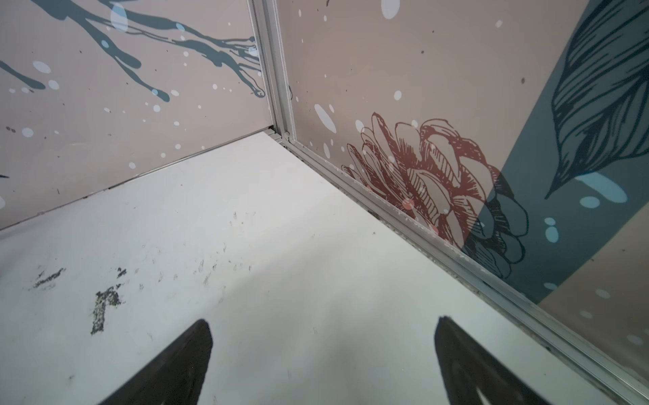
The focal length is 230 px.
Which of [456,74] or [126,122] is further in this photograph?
[126,122]

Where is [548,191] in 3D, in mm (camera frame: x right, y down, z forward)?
(196, -6, 197)

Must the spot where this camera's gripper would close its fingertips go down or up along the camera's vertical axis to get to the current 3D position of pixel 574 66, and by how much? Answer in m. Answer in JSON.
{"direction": "up", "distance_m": 0.136}

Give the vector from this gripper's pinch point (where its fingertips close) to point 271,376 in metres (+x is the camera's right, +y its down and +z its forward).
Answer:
(-0.040, 0.078, 0.082)

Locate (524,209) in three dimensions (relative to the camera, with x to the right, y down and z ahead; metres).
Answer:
(0.193, 0.009, 0.218)

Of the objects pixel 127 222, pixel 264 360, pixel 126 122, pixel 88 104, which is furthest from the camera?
pixel 126 122

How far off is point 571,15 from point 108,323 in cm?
42.8

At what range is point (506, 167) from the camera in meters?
0.215

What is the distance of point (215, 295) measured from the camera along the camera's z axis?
22.6 centimetres

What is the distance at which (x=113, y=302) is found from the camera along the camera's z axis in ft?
0.742

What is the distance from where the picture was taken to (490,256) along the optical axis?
0.269 m

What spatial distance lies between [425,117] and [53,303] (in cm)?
43.1

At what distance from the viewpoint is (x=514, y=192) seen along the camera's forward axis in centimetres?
21.9

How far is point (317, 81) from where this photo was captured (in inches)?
15.19

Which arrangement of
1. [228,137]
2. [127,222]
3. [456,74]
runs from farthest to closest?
[228,137] > [127,222] > [456,74]

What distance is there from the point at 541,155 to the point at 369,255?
172 mm

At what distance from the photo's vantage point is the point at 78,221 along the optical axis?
0.315 metres

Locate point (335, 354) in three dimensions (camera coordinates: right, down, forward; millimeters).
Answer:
(10, 118, 184)

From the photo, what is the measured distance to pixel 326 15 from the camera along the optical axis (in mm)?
308

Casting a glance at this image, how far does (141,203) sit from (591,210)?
506mm

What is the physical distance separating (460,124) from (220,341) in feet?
0.973

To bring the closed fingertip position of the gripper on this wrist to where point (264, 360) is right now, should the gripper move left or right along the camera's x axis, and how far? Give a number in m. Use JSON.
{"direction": "left", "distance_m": 0.047}

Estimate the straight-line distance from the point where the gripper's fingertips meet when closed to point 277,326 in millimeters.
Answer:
127

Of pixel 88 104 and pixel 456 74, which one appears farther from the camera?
pixel 88 104

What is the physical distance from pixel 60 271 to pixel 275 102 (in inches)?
15.95

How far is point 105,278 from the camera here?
247mm

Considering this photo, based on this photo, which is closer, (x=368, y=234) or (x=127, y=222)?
(x=368, y=234)
